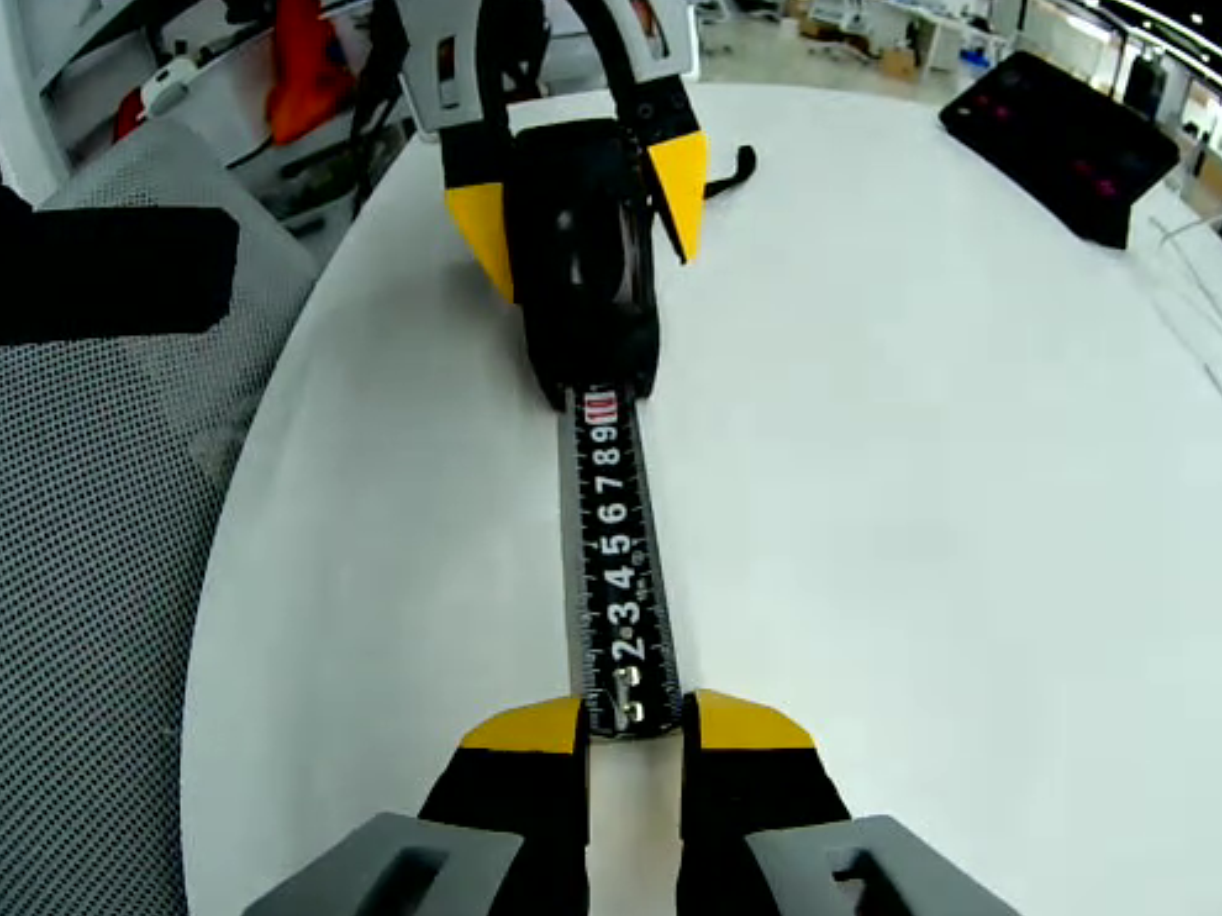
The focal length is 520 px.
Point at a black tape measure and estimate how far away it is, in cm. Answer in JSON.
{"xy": [628, 685], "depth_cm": 11.8}
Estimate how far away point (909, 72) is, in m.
2.732
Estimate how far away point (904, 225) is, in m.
0.259
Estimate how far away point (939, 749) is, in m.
0.109
